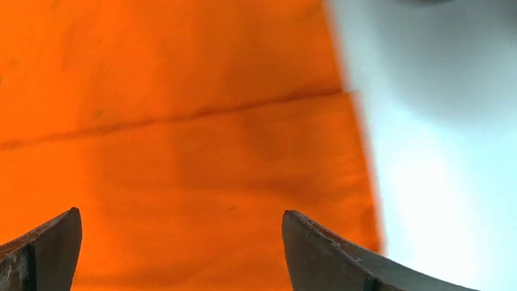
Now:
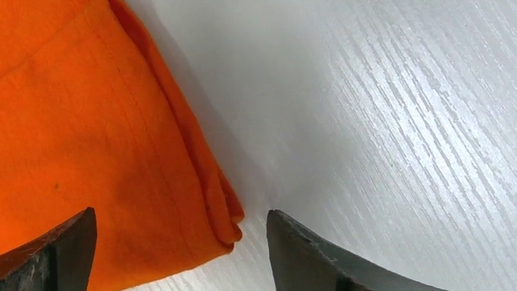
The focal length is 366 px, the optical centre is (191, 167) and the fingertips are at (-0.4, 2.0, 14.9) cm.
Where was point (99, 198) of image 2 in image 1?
[267, 232]
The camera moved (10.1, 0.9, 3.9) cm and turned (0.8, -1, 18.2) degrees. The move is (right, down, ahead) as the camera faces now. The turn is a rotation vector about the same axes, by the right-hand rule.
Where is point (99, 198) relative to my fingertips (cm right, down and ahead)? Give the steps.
Match in image 1: (267, 232)
Lens distortion: small
Without the rotation = (267, 232) rotated by (-0.8, 1, -18.2) degrees = (291, 209)
Shift in x = 291 − 99 = 192 px
Pixels from centre = 291 − 191 = 100 px
Depth = (focal length × move right − pixels from centre × move ahead) ÷ shift = (366 × 10.1 − 100 × 3.9) ÷ 192 = (3696.6 − 390) ÷ 192 = 3306.6 ÷ 192 = 17.2 cm
Right of the camera = (x − centre x) × depth ÷ focal length = (99 − 191) × 17.2 ÷ 366 = -4.3 cm
Down from the camera = (y − centre y) × depth ÷ focal length = (198 − 167) × 17.2 ÷ 366 = 1.5 cm
From the fingertips = (right, down, depth) − fingertips = (-4.3, 1.5, 17.2) − (-0.4, 2.0, 14.9) = (-3.9, -0.5, 2.3) cm
If I closed now, would that point be between the fingertips? no
